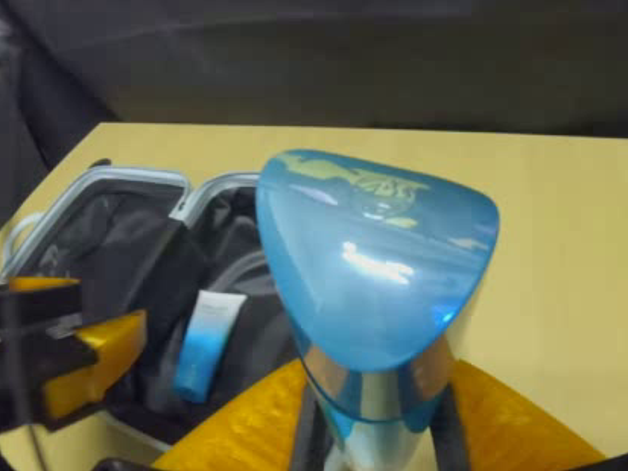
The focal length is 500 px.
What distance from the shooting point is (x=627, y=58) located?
1.750ft

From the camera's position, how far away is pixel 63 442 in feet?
1.366

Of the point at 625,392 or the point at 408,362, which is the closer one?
the point at 408,362

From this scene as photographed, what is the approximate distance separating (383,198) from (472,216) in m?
0.014

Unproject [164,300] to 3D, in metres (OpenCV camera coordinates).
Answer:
(-0.139, 0.069, 0.449)

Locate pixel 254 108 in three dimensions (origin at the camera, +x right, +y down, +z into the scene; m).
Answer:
(-0.095, -0.223, 0.756)

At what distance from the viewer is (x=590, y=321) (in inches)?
15.77

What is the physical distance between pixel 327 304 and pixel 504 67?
0.643 meters

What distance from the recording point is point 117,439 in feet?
1.345

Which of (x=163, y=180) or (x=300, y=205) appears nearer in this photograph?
(x=300, y=205)

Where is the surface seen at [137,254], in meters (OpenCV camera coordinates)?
(-0.166, 0.022, 0.452)

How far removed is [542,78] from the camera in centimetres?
59.7

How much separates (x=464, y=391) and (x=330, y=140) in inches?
24.45

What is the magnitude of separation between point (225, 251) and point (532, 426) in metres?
0.465

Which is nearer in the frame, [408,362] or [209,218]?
[408,362]

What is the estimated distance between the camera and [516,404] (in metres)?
0.105

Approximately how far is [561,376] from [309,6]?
0.582 metres

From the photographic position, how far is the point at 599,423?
1.088ft

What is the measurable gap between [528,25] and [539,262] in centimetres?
34.9

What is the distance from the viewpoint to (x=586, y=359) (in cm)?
37.5

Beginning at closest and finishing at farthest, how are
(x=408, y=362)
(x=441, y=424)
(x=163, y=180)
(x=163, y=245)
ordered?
(x=408, y=362), (x=441, y=424), (x=163, y=245), (x=163, y=180)

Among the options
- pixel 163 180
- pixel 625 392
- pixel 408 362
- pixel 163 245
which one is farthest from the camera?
pixel 163 180

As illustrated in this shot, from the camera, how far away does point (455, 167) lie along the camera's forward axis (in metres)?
0.601
